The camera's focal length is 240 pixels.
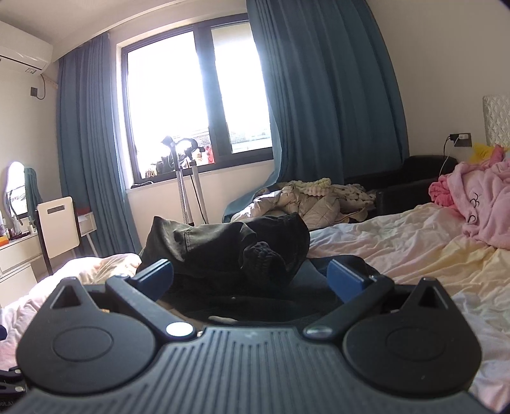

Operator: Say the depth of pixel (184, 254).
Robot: 0.45 meters
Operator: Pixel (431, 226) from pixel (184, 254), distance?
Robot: 0.66 meters
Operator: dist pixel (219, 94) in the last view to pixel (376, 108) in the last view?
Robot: 1.31 meters
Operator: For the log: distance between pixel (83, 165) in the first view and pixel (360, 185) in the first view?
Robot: 2.31 meters
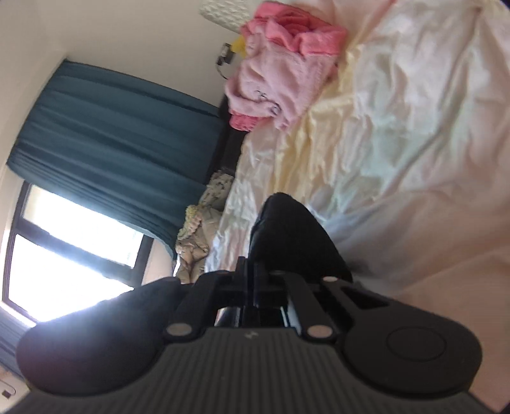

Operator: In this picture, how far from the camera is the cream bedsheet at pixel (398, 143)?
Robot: 0.21 meters
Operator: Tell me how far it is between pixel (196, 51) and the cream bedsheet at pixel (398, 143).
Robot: 1.54 meters
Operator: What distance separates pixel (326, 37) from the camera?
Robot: 0.32 meters
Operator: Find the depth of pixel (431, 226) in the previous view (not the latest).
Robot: 0.54 meters
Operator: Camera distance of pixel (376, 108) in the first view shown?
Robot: 1.64 meters
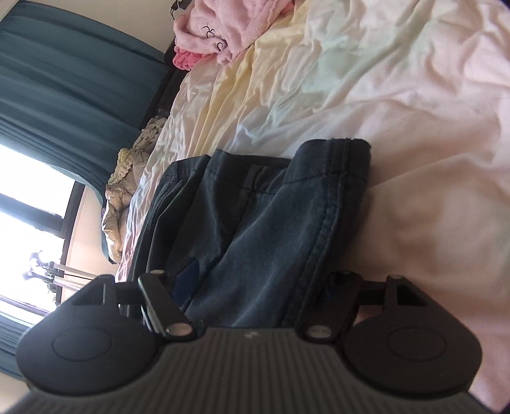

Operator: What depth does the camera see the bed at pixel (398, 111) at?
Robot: 0.13 meters
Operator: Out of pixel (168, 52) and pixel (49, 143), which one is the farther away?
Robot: pixel (168, 52)
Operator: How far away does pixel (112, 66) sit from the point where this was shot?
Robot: 1.36 meters
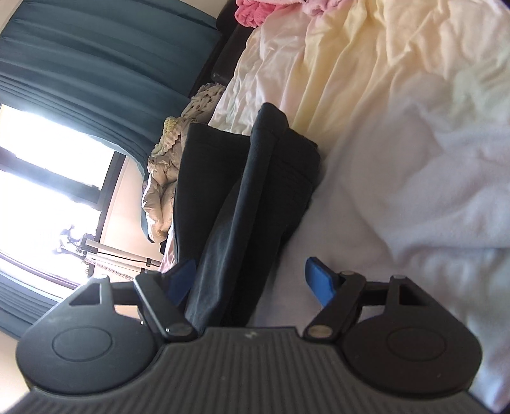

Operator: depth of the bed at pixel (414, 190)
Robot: 0.11 meters
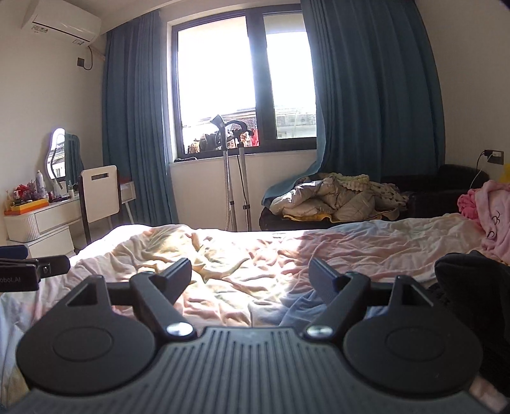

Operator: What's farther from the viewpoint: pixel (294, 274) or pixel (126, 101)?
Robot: pixel (126, 101)
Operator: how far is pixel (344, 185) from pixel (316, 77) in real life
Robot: 0.87 meters
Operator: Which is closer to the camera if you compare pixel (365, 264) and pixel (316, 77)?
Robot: pixel (365, 264)
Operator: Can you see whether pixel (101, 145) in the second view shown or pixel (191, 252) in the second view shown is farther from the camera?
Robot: pixel (101, 145) in the second view shown
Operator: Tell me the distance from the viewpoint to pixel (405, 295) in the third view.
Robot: 0.07 meters
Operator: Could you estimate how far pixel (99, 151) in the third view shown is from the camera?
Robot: 1.39 meters
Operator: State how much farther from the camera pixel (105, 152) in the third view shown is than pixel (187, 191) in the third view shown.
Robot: 1.12 meters
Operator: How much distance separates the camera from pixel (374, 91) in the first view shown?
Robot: 1.61 meters
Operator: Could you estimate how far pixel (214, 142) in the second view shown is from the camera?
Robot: 1.90 meters
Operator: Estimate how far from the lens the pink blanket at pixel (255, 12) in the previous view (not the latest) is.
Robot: 0.47 meters
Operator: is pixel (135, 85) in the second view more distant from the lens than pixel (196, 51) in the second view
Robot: yes
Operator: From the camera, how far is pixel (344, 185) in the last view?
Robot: 1.33 meters
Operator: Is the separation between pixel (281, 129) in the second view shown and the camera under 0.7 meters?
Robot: yes
